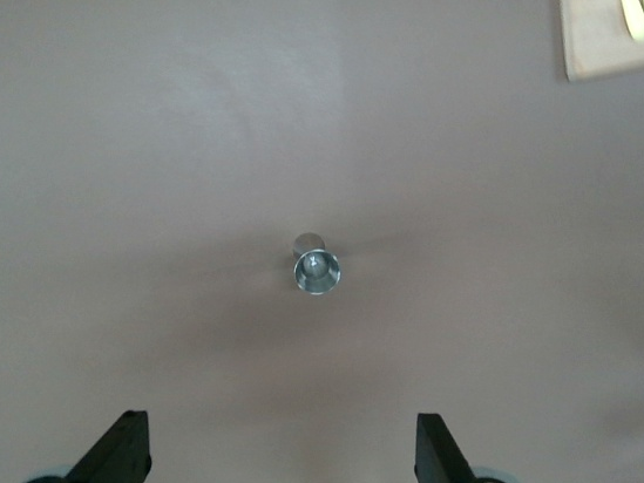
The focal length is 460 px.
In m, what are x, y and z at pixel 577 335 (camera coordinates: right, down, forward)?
(0.368, 0.136, 0.655)

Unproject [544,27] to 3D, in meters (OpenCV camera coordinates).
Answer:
(0.270, -0.259, 0.555)

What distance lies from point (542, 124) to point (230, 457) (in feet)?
2.001

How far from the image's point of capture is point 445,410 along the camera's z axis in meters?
0.654

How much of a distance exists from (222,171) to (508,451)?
0.586 m

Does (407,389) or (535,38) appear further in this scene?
(407,389)

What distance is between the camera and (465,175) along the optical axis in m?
0.582

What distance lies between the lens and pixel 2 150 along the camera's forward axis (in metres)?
0.507

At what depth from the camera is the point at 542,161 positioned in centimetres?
59.2

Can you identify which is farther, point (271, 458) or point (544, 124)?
point (271, 458)

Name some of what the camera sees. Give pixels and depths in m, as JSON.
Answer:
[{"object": "metal jigger", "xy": [318, 270], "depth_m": 0.493}]

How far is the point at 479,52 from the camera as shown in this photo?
0.552 m

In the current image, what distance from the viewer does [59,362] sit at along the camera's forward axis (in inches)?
22.31

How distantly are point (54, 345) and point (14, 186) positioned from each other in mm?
200

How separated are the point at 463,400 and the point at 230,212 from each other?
0.425 meters

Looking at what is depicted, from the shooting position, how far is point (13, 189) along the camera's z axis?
51.7 cm

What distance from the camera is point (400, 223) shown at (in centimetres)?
58.6

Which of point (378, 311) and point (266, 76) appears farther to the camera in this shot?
point (378, 311)
